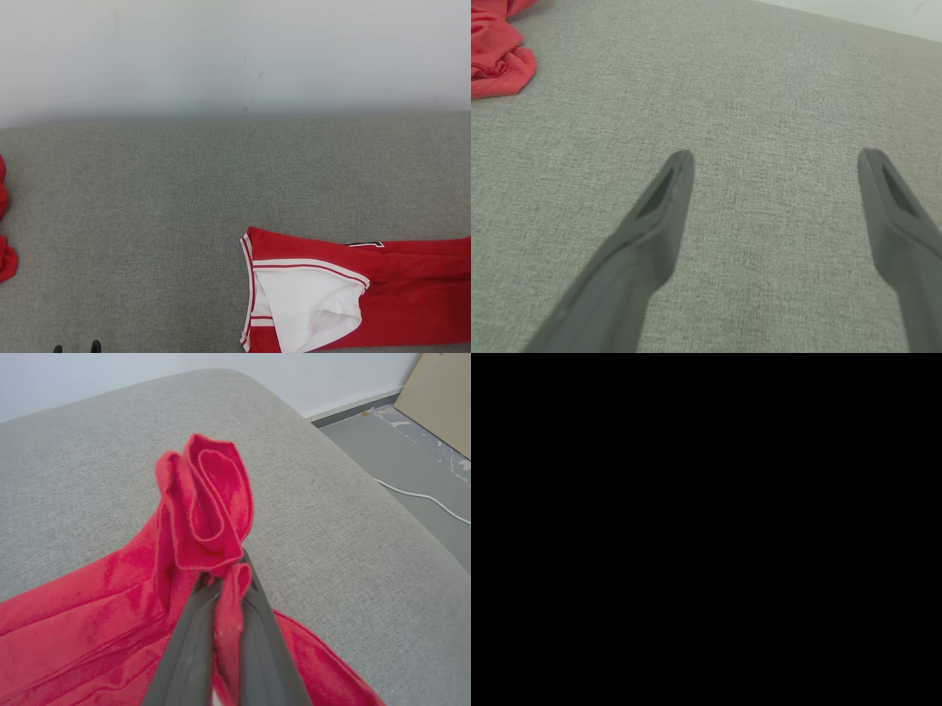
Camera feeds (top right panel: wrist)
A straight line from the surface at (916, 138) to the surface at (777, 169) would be 113 mm long.
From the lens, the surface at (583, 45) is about 308 mm away.
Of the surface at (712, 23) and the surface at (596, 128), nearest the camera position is the surface at (596, 128).
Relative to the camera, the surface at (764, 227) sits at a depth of 211 mm.
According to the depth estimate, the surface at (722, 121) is 260 mm from the camera.
